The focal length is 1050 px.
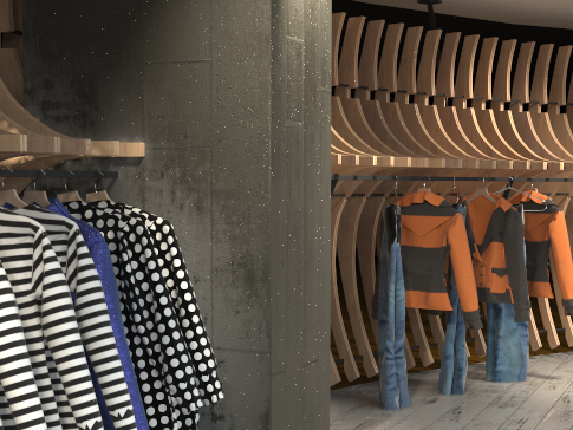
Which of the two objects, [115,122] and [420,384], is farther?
[420,384]

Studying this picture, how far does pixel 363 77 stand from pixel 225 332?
3597 millimetres

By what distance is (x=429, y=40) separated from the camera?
7661 mm

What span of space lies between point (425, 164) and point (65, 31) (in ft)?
9.12

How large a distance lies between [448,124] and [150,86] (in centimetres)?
399

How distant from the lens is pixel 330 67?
180 inches

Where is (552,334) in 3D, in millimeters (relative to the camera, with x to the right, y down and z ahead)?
(2132, 962, 8236)

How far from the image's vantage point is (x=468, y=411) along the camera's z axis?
20.7ft

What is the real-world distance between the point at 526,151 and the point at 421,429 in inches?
114

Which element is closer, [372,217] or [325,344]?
[325,344]

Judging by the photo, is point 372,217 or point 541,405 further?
point 372,217

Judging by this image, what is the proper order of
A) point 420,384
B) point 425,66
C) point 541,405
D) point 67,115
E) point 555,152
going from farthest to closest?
point 555,152 > point 425,66 > point 420,384 > point 541,405 > point 67,115

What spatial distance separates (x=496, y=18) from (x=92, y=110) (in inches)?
207

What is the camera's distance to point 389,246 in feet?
21.1

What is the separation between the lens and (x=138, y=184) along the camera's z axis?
13.9 ft

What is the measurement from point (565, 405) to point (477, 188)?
6.54ft

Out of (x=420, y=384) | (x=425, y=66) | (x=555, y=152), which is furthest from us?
(x=555, y=152)

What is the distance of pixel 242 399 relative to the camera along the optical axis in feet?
13.4

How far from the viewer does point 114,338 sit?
11.5ft

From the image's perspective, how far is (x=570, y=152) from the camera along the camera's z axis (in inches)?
328

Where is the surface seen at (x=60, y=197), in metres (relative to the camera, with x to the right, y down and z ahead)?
(-0.83, -0.06, 3.97)

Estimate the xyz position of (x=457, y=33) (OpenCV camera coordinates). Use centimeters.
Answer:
(126, -134, 771)

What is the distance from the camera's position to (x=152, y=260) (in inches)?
150
